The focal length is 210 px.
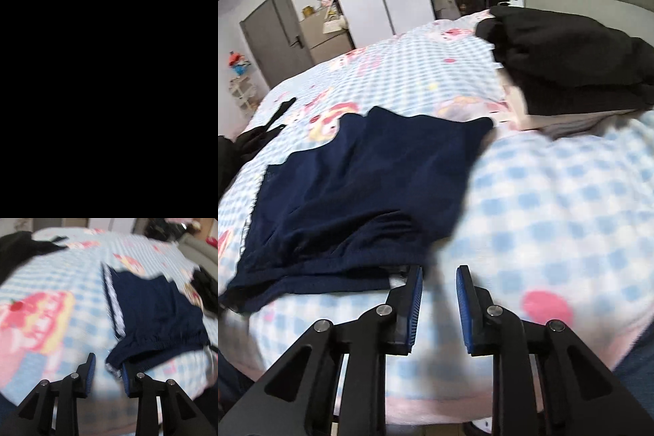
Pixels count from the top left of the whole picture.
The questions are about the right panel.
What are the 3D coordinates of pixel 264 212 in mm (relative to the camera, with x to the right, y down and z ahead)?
(-236, -8, 210)

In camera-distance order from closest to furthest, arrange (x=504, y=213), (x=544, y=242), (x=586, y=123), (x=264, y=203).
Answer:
(x=544, y=242)
(x=504, y=213)
(x=586, y=123)
(x=264, y=203)

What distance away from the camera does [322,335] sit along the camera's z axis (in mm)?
60

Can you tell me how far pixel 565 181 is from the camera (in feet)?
0.477

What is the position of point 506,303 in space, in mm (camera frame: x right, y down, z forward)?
(43, 53, 115)

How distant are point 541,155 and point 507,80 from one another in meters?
0.158

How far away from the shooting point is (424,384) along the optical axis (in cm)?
10.4

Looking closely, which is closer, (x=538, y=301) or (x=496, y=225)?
(x=538, y=301)

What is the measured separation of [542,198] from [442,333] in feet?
0.395

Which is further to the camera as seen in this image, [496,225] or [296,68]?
[296,68]

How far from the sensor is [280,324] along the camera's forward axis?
0.439 feet

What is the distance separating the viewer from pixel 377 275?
0.144m

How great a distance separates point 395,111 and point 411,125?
0.349 ft

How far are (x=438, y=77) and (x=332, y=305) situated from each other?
430 millimetres

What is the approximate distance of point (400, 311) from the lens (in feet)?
0.263

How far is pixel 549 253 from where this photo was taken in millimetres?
120

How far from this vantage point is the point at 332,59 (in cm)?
82.2

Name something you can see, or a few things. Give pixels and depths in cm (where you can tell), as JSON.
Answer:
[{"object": "black garment", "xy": [582, 57]}, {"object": "shorts", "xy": [371, 187], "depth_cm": 17.7}]
